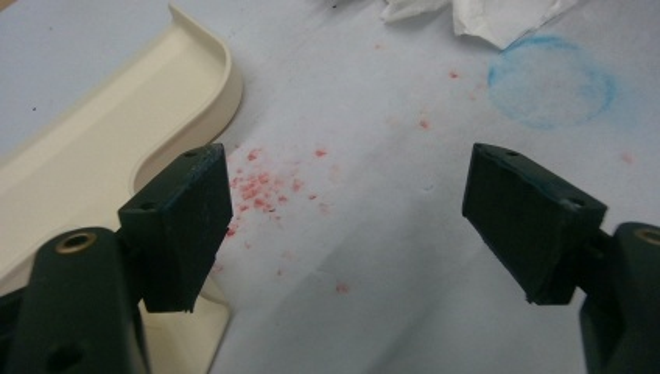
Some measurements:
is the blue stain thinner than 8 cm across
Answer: Yes.
